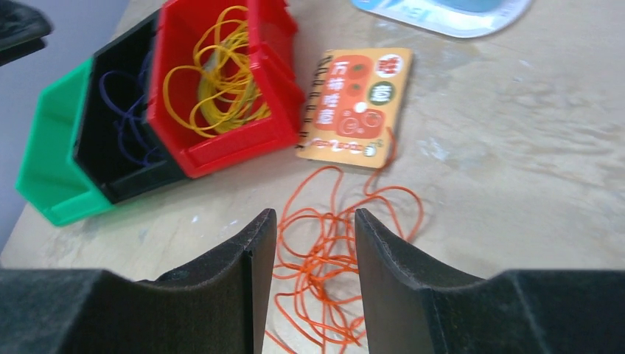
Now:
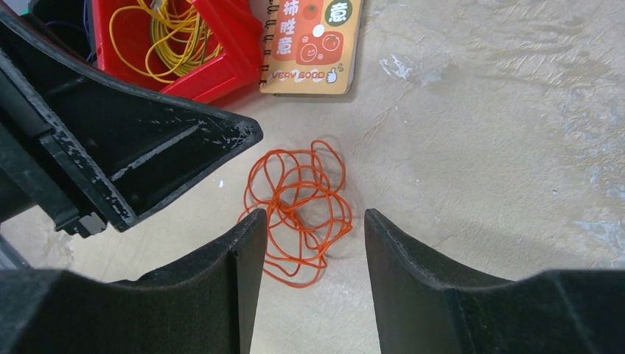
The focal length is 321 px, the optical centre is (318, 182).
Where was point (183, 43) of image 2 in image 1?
[229, 102]
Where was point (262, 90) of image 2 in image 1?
[298, 154]
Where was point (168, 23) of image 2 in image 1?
[217, 84]
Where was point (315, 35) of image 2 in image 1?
[357, 110]
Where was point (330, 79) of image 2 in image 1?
[368, 152]
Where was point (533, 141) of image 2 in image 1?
[575, 238]
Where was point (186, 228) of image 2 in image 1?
hidden
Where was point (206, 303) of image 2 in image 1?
on the gripper
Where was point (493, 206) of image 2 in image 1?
hidden
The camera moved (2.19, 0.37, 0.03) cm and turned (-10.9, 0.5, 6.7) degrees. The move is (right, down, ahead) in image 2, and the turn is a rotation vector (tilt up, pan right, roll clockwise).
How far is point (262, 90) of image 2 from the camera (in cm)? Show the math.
Match in image 1: (298, 154)
Lens distortion: small
Without the rotation = (298, 154) rotated by (10.9, -0.5, -6.7) degrees = (288, 94)
Disparity in x = 288 - 262 = 26 px
Pixels from centre = 288 - 318 = -30 px
Depth = (focal length · move right - pixels from centre · move ahead) / disparity = (321 · 2.19 - (-30) · 0.03) / 26 = (702.99 - (-0.9)) / 26 = 703.89 / 26 = 27.1 cm
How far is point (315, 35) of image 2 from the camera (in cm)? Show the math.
Match in image 1: (357, 110)
Lens distortion: small
Without the rotation = (357, 110) rotated by (10.9, -0.5, -6.7) degrees = (344, 38)
Disparity in x = 344 - 315 = 29 px
Pixels from centre = 344 - 318 = 26 px
Depth = (focal length · move right - pixels from centre · move ahead) / disparity = (321 · 2.19 - 26 · 0.03) / 29 = (702.99 - 0.78) / 29 = 702.21 / 29 = 24.2 cm
